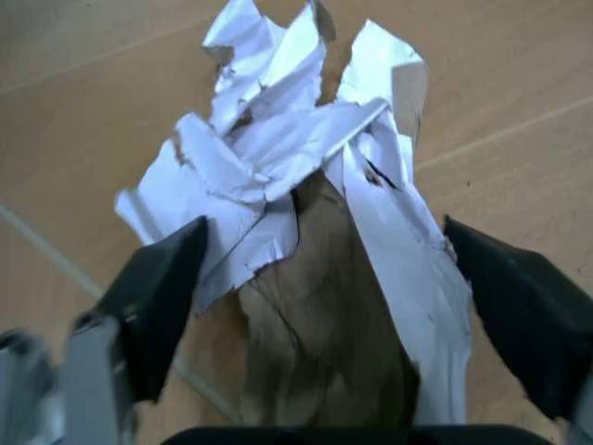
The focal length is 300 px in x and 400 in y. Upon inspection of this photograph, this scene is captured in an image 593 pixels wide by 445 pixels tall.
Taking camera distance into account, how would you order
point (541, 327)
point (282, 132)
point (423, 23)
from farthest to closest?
point (423, 23) → point (282, 132) → point (541, 327)

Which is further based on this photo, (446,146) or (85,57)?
(85,57)

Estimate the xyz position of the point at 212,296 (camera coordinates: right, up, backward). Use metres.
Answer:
(-0.034, -0.023, -0.126)

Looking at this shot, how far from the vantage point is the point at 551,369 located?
73 millimetres

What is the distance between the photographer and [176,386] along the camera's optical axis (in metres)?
0.140

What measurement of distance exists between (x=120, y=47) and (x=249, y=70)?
0.508 feet

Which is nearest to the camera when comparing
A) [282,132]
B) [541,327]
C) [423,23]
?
[541,327]

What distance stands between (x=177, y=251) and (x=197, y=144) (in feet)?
0.149

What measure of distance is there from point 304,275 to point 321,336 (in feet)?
0.068

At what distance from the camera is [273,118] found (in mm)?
137

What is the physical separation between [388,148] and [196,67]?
157 millimetres

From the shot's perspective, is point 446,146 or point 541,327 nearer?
point 541,327

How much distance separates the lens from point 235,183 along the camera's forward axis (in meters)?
0.123

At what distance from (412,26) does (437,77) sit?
0.039 m

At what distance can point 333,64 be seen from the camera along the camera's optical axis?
199mm

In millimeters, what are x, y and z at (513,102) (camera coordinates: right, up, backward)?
(130, 54, -175)

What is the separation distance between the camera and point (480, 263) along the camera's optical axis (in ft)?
0.327

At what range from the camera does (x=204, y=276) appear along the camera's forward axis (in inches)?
4.92

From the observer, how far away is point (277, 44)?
0.150 metres

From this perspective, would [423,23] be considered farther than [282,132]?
Yes

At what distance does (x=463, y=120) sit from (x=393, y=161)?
0.082 m

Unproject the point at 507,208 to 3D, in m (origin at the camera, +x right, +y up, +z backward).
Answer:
(0.110, 0.006, -0.152)

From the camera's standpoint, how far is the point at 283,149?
126 millimetres
